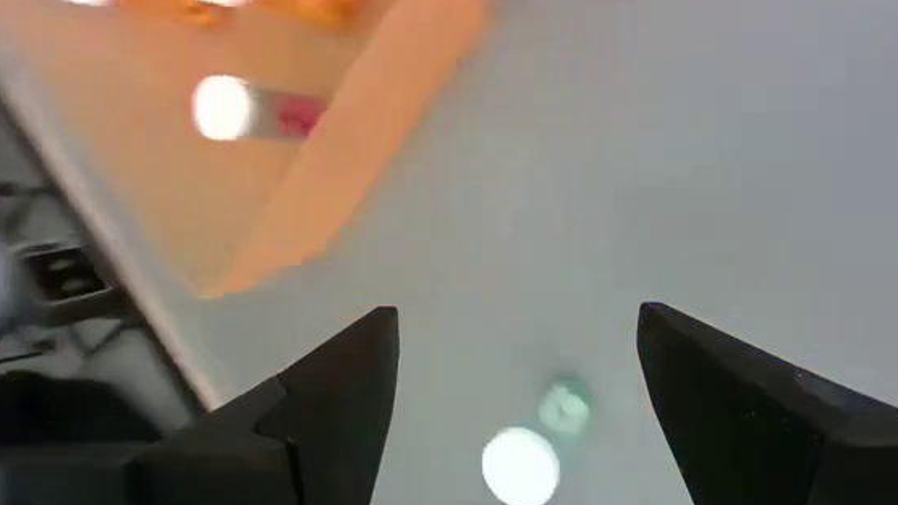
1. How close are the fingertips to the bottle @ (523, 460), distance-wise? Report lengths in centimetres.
Roughly 9.5 cm.
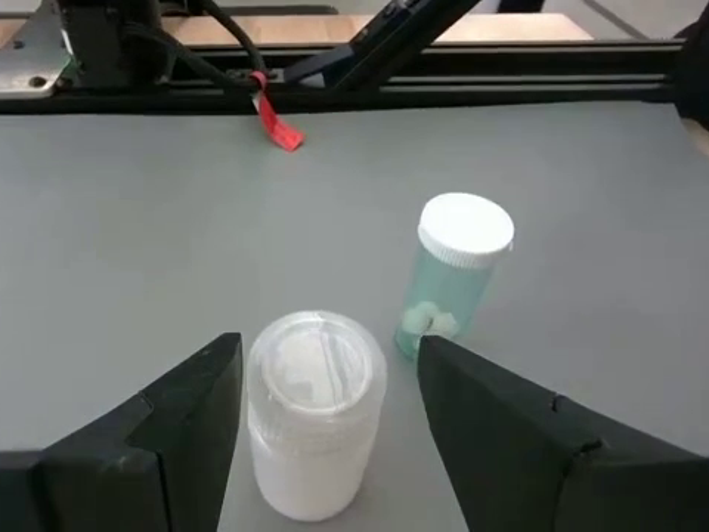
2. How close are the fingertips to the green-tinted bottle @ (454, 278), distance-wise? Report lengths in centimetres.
Roughly 5.1 cm.
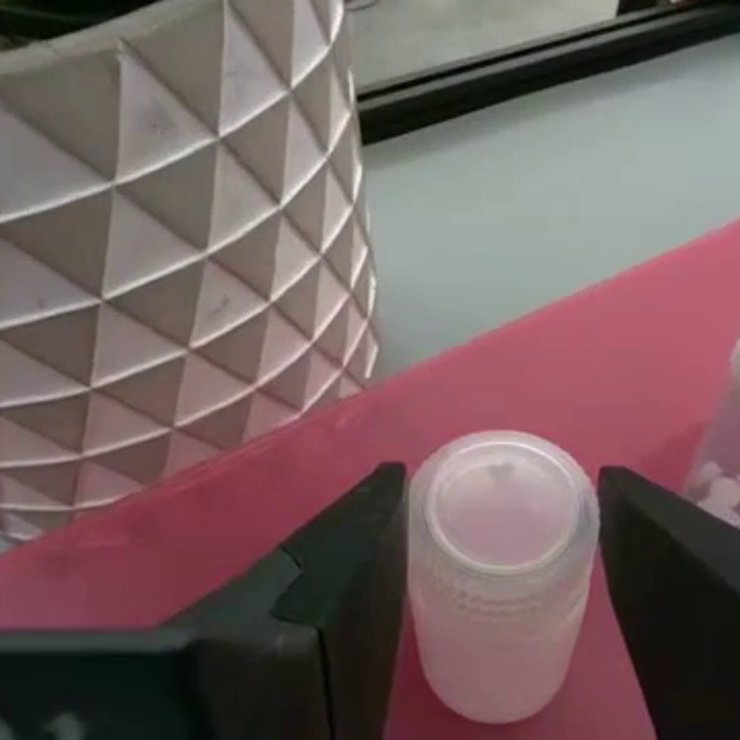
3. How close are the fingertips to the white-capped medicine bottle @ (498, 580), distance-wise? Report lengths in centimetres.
Roughly 1.5 cm.
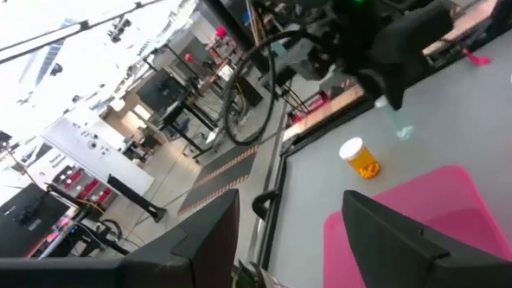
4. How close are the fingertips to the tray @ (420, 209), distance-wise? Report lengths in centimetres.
Roughly 31.4 cm.
